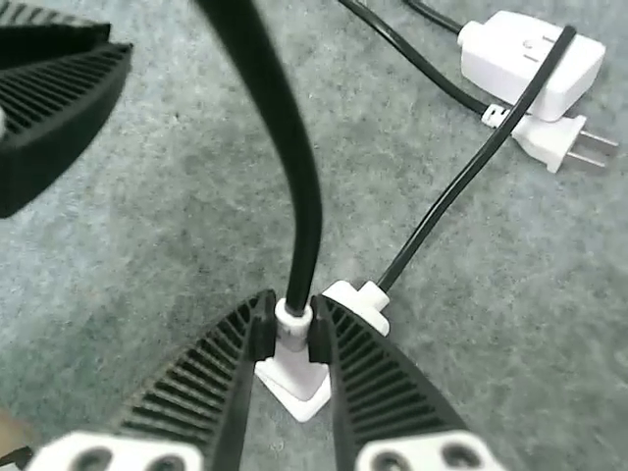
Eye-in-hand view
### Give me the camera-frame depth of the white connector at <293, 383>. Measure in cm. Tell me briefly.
Around 13.9cm.

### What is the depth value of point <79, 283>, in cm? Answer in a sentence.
Its depth is about 20.4cm.

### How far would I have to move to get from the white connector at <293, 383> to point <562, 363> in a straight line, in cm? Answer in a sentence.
It's about 10.8cm.

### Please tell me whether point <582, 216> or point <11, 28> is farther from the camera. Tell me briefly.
point <582, 216>

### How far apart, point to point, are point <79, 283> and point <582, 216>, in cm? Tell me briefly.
Straight line: 22.3cm.

